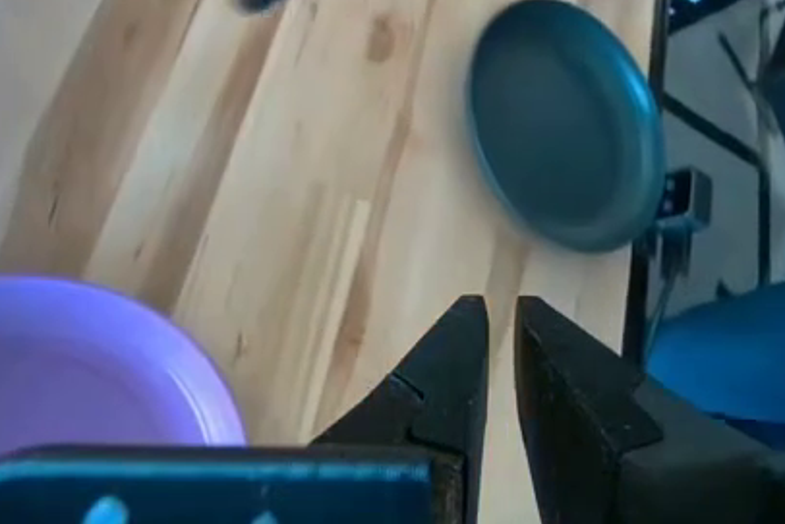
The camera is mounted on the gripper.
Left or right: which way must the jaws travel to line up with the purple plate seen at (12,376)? Left
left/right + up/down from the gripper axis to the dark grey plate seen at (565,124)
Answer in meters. Right: 0.079 meters, down: 0.045 meters
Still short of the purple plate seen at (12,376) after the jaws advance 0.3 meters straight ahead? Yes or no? No
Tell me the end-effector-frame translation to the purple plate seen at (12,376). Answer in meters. Left: 0.201 meters, down: 0.102 meters, forward: 0.133 meters
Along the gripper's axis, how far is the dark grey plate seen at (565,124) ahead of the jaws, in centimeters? 39.2 centimeters
